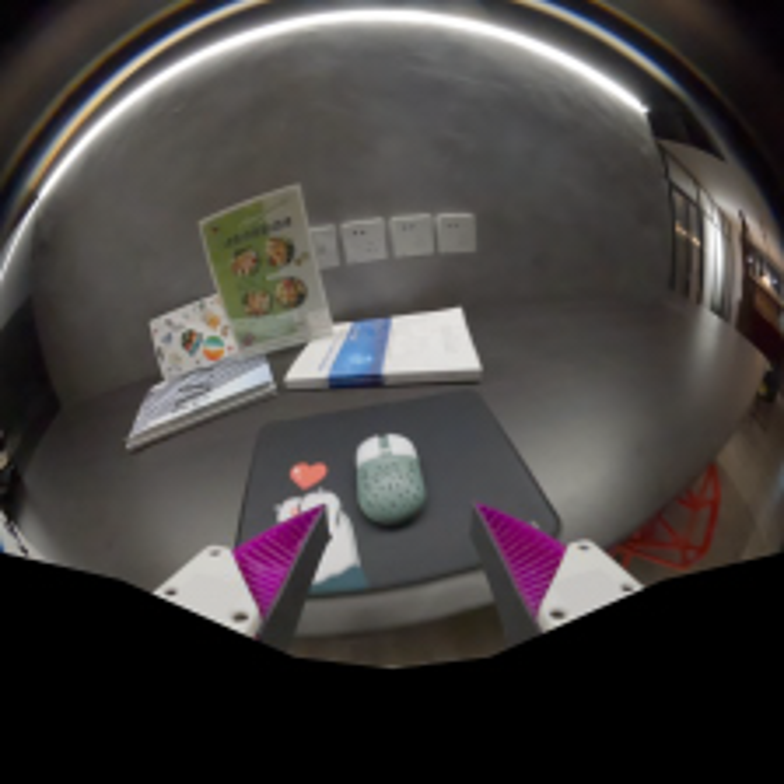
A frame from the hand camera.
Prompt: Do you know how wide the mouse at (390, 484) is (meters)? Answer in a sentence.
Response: I'd put it at 0.057 m.

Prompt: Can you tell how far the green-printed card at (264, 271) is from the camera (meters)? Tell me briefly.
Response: Maybe 0.512 m.

